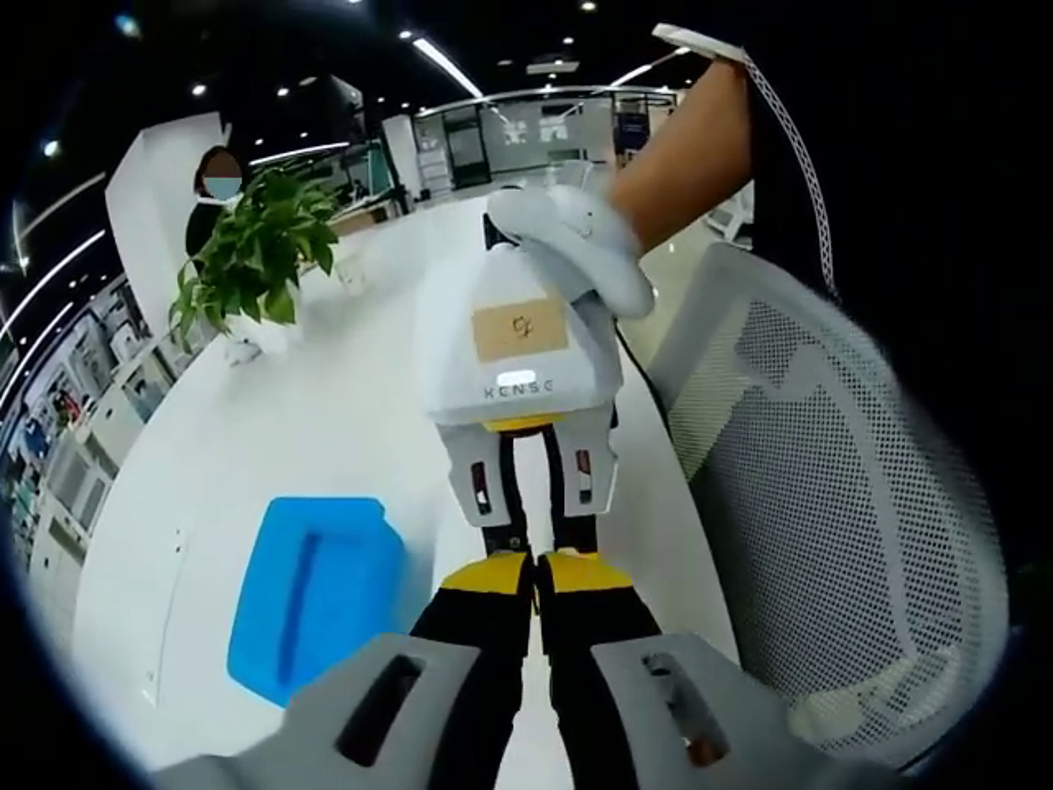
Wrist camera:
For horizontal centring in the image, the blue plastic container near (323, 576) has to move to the right.
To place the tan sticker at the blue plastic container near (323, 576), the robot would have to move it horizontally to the left in the image.
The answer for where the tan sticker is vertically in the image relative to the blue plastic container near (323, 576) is up.
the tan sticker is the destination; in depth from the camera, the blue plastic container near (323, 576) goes closer
